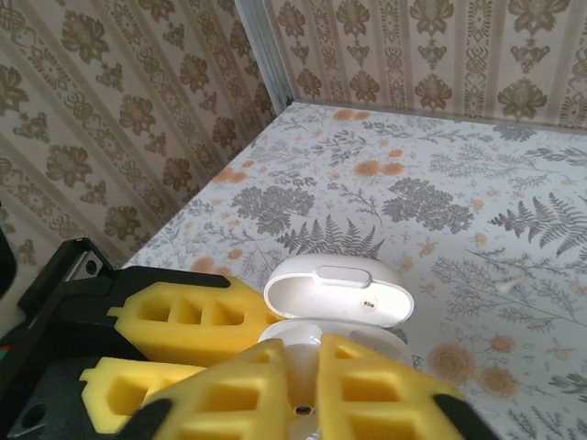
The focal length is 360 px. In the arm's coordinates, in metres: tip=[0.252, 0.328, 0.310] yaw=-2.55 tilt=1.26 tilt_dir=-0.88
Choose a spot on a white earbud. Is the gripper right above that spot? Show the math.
White earbud: pixel (307, 390)
Spot straight below the gripper: (303, 359)
Gap right in the image ≈ 0.000 m
Gap up in the image ≈ -0.006 m
Image right, in the arm's axes = (cos(yaw), sin(yaw)) = (cos(-2.55), sin(-2.55)) = (-0.830, -0.558)
Image up, in the arm's axes = (-sin(yaw), cos(yaw)) = (0.558, -0.830)
Move = gap right × image right + gap up × image up = 0.000 × (-0.830, -0.558) + (-0.006) × (0.558, -0.830) = (-0.003, 0.005) m
Target = tip + move = (0.252, 0.328) + (-0.003, 0.005) = (0.249, 0.333) m
Distance to move = √((-0.003)² + 0.005²) = 0.006 m
Lined up (within 0.02 m)? 0.006 < 0.02, so yes
